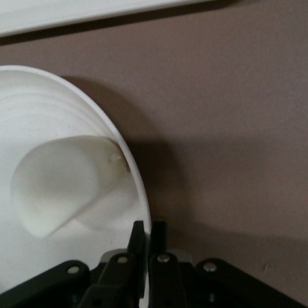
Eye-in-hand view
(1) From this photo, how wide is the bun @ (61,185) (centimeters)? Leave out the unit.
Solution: 6.4
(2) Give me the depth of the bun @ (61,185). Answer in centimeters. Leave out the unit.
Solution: 15.6
